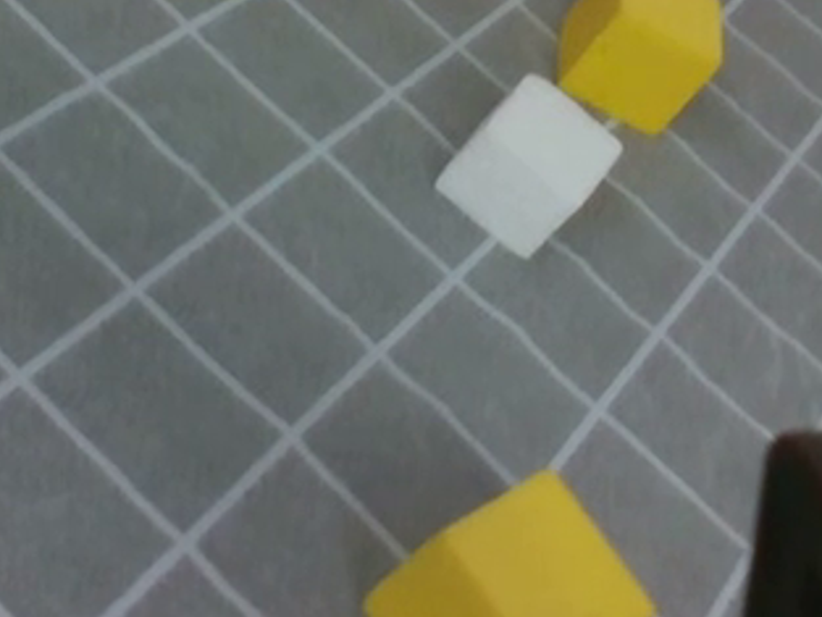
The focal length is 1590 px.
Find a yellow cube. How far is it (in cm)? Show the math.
Pixel: (642, 35)
Endpoints: (572, 6), (710, 78)
Size in the image = sqrt((710 - 572)^2 + (78 - 6)^2) = 156 px
True size: about 4.8 cm
Distance from the camera = focal length * true size / size in the image = 1590 * 4.8 / 156 = 48.9 cm
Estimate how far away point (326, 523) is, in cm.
33.7
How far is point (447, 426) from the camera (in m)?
0.370
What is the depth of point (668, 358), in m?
0.419
